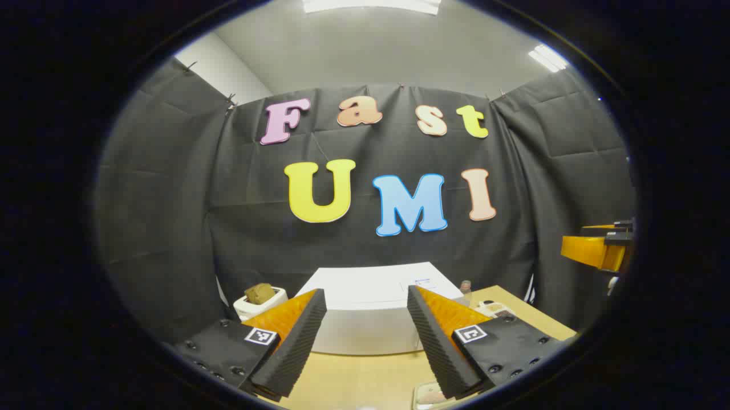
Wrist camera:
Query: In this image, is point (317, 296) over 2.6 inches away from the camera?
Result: Yep
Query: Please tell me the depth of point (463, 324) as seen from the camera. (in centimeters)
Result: About 7.4 centimeters
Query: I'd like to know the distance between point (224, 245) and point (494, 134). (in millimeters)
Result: About 1816 millimeters
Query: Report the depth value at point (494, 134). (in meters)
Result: About 0.923 meters
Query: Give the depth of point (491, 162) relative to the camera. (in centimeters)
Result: About 88.7 centimeters
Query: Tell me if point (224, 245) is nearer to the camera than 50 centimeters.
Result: Nope
